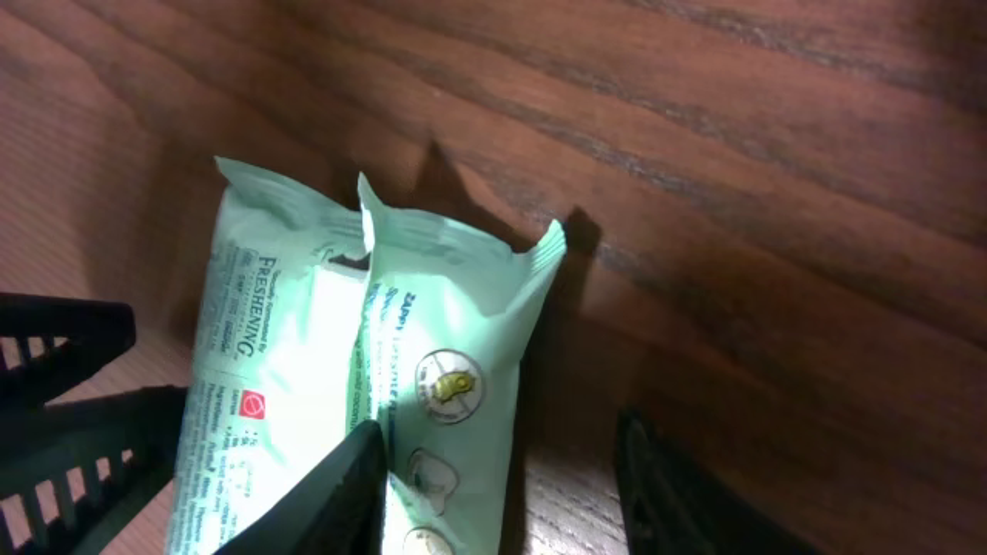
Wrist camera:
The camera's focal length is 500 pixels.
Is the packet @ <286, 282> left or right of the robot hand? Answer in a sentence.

The answer is left.

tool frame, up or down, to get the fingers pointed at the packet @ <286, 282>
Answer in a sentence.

In the tool frame, pointing straight at the packet @ <286, 282> requires the gripper to move up.

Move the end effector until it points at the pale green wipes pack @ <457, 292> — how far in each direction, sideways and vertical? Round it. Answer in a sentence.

0.01 meters to the left and 0.03 meters up should do it.

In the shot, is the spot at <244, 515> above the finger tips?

No.

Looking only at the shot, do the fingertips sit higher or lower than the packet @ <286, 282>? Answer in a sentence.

In the shot, the fingertips appear lower than the packet @ <286, 282>.

